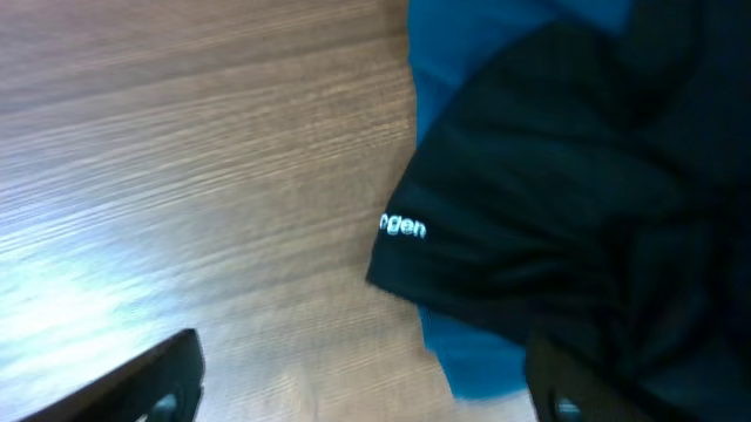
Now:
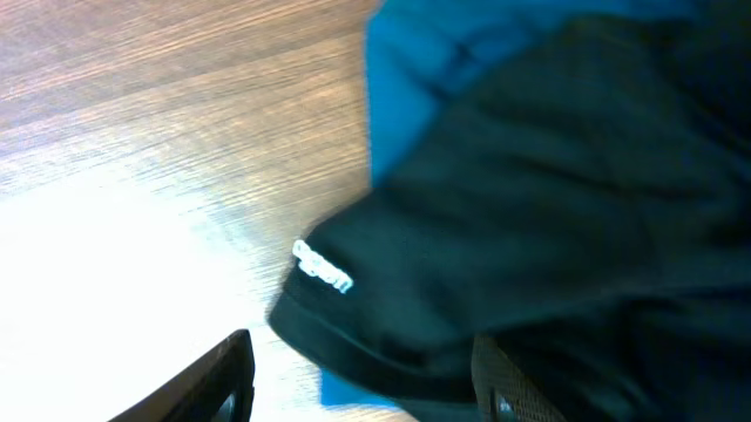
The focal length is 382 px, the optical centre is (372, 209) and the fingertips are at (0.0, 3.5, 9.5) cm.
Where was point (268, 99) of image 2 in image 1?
[292, 92]
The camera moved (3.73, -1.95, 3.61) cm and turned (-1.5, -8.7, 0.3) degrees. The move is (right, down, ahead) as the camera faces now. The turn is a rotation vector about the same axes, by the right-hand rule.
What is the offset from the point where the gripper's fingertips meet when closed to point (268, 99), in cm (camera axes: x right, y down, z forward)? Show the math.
In image 1: (292, 92)
Lens distortion: small
With the camera's turn undone = (292, 92) rotated by (1.5, 8.7, -0.3) degrees = (350, 84)
Disparity in x = 350 - 268 = 82 px
Pixels from centre = 350 - 372 = -22 px
Depth = (focal length × move right - pixels from centre × move ahead) / disparity = (382 × 3.73 - (-22) × 3.61) / 82 = (1424.86 - (-79.42)) / 82 = 1504.28 / 82 = 18.3 cm
Right of the camera = (x - centre x) × depth / focal length = (268 - 372) × 18.3 / 382 = -5.0 cm
Down from the camera = (y - centre y) × depth / focal length = (99 - 209) × 18.3 / 382 = -5.3 cm
From the fingertips = (right, down, depth) - fingertips = (-5.0, -5.3, 18.3) - (0.0, 3.5, 9.5) = (-5.0, -8.8, 8.8) cm
Between the fingers? no
